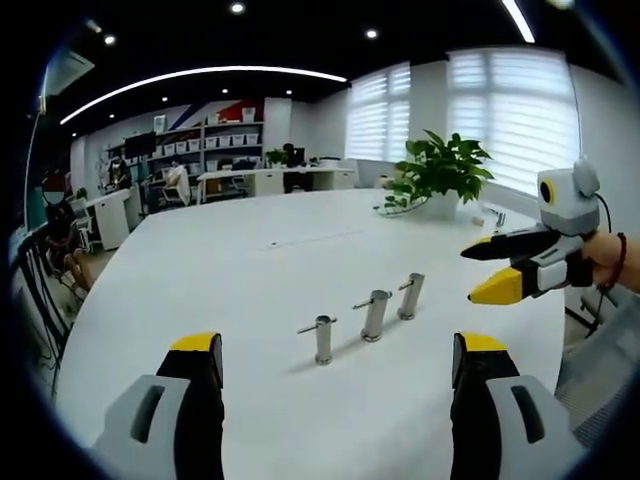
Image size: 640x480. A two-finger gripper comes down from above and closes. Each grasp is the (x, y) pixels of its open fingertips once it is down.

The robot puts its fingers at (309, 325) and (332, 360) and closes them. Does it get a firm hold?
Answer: Yes

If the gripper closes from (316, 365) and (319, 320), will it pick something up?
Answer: Yes

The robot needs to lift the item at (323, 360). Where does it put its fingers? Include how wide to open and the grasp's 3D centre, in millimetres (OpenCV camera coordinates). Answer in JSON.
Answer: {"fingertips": [[311, 322], [327, 364]], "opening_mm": 59, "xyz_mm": [-14, 98, 192]}

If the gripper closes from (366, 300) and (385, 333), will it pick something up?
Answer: Yes

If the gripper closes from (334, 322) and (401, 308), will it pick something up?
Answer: Yes

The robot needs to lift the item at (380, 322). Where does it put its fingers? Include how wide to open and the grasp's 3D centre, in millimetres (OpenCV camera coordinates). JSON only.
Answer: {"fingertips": [[362, 309], [389, 322]], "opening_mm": 36, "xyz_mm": [49, 83, 228]}

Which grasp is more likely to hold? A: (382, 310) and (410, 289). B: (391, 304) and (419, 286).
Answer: B

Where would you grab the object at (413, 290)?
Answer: [[390, 288], [431, 298]]

